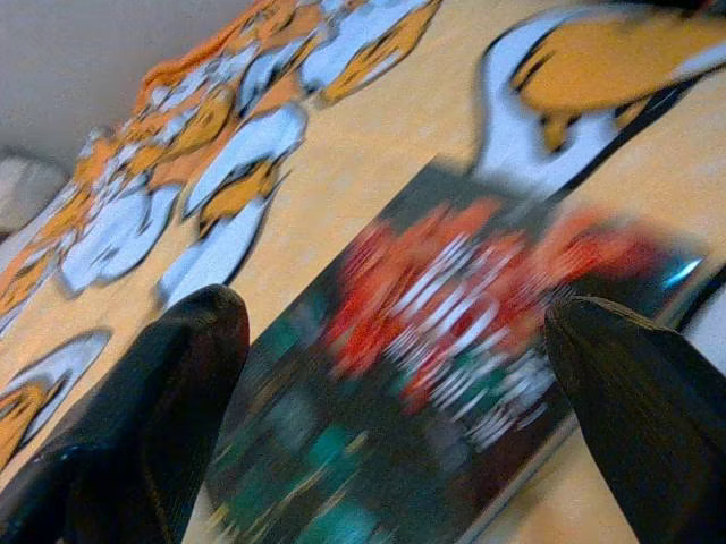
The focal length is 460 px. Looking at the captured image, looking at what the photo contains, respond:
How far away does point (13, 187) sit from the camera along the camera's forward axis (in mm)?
1059

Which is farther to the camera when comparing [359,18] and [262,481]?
[359,18]

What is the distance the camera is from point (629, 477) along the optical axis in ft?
0.250

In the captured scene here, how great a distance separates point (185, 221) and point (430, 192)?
26.1 centimetres

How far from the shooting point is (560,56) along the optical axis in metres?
0.247

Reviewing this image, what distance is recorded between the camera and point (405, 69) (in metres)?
0.338

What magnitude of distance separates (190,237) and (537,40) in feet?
0.951

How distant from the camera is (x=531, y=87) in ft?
0.784

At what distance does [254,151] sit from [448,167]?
23.7cm

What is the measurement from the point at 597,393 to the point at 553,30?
260mm

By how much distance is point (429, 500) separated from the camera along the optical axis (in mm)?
139

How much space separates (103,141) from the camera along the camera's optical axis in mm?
1089

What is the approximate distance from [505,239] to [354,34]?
379mm

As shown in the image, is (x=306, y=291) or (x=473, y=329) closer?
(x=473, y=329)

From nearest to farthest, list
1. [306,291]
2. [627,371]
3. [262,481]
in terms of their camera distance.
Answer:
[627,371] < [262,481] < [306,291]

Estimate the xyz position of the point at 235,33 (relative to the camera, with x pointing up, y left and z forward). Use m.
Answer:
(0.523, 0.287, 1.007)

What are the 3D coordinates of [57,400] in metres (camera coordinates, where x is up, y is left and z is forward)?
(-0.094, 0.219, 0.323)

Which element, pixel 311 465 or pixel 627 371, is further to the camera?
pixel 311 465

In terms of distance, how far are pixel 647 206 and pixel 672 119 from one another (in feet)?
0.178

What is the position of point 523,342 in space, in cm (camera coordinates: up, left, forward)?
(-2.4, -5.2, 14.9)

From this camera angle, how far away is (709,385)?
63 millimetres

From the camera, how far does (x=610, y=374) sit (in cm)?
7.8

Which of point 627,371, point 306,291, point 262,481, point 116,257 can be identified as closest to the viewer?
point 627,371
